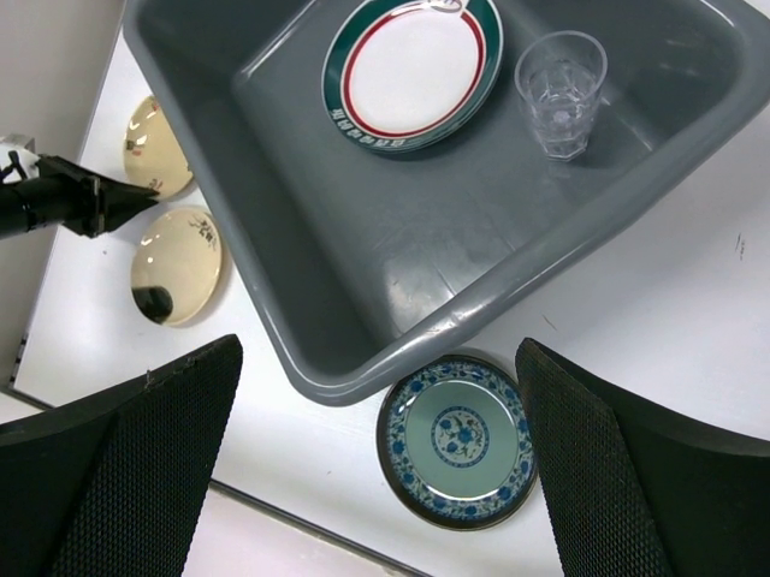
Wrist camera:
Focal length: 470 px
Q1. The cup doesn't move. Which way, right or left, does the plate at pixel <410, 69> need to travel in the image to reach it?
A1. Right

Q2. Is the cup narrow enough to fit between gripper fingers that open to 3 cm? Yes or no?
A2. No

